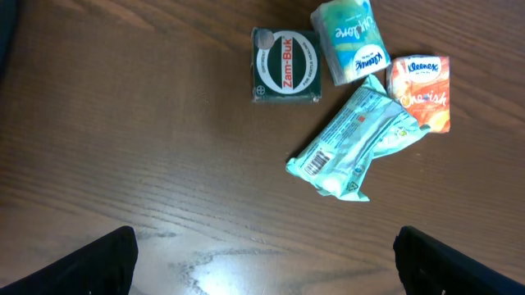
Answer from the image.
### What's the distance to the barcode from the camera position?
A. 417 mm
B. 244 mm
B. 244 mm

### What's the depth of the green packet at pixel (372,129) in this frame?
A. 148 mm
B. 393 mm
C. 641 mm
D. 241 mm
D. 241 mm

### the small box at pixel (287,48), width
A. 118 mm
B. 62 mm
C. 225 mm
B. 62 mm

